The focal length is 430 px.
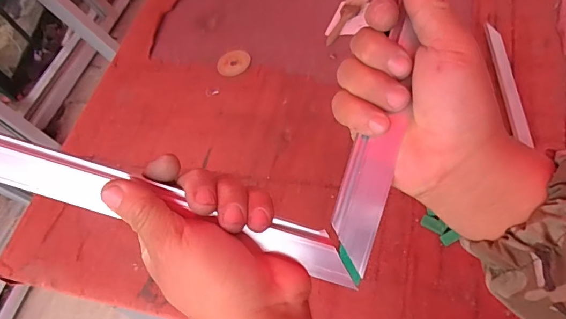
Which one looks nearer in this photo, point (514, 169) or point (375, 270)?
point (514, 169)

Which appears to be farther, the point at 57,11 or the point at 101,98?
the point at 57,11

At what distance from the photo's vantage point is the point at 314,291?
0.688m

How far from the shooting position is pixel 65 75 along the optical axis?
7.012ft

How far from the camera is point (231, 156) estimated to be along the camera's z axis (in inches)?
34.54

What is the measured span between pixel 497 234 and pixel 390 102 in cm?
9.9

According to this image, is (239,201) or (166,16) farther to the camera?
(166,16)

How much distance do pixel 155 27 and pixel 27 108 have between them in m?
1.467

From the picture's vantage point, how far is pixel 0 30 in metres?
2.418

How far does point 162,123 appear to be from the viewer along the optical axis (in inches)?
37.58

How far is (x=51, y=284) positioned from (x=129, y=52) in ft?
1.900

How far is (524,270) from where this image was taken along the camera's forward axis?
0.245m

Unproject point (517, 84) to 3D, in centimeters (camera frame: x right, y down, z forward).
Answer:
(43.6, -14.0, 79.6)

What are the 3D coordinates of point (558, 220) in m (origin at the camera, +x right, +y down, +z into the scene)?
(0.146, 0.032, 0.227)

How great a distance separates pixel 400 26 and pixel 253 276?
0.173 m

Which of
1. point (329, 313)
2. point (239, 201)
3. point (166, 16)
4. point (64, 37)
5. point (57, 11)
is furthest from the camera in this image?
point (64, 37)

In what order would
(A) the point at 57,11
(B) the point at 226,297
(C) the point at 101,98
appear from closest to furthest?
(B) the point at 226,297 < (C) the point at 101,98 < (A) the point at 57,11

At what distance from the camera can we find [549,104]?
764mm

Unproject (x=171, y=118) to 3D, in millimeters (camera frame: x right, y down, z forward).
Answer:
(-249, -91, 961)

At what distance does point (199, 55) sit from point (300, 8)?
0.267 m

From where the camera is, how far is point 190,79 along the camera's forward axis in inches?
39.35

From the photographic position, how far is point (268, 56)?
3.207 feet

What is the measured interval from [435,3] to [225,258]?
0.181 meters
